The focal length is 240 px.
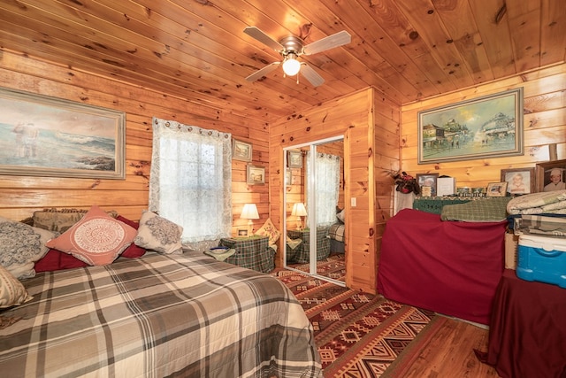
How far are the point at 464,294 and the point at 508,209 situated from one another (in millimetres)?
893

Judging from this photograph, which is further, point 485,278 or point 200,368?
point 485,278

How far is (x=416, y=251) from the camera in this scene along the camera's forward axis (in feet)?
8.25

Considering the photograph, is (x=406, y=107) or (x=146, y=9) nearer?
(x=146, y=9)

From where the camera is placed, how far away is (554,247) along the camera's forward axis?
155 cm

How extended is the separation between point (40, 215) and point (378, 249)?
3395 mm

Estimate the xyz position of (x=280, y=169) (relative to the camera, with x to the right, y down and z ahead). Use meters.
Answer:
(-0.04, -0.32, 3.97)

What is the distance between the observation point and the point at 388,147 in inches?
123

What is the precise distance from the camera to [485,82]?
2707 mm

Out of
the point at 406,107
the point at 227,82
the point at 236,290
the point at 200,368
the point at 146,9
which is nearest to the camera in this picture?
the point at 200,368

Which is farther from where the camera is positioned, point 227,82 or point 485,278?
point 227,82

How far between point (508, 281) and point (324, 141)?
2.39 metres

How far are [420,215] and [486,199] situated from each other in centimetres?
60

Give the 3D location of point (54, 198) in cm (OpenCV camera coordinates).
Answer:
(-220, 9, 235)

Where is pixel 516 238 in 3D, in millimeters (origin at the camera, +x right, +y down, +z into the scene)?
(1748, 372, 1826)

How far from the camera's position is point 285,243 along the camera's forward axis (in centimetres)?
395

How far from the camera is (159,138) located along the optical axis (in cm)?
296

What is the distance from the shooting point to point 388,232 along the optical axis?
108 inches

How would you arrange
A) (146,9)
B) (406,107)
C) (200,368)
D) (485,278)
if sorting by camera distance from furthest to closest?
1. (406,107)
2. (485,278)
3. (146,9)
4. (200,368)

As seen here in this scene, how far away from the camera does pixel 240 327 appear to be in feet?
3.98

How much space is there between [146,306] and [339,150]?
278 centimetres

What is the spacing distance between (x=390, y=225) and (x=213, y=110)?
2793mm

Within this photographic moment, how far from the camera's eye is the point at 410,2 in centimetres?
162
